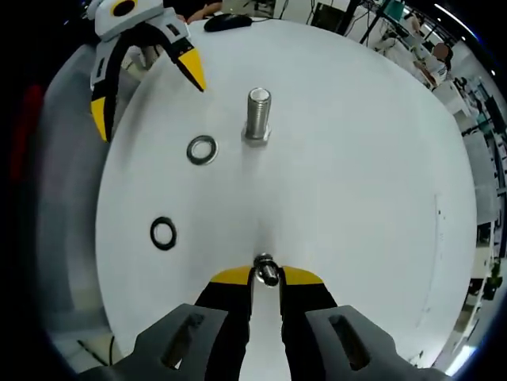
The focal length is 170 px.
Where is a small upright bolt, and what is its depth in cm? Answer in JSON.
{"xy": [266, 268], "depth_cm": 12.4}
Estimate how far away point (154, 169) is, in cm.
16.5
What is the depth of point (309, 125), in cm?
18.7
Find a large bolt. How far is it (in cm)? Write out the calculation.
Position in the image: (258, 116)
Endpoints: (247, 113), (269, 115)
Span in the image = √((269 − 247)² + (115 − 113)²) = 22 px
Physical span ≈ 1.8 cm
Distance = focal length × physical span ÷ span in the image = 170 × 1.8 ÷ 22 = 13.9 cm
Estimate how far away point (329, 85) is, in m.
0.206
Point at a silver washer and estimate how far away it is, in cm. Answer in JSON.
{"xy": [201, 149], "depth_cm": 17.2}
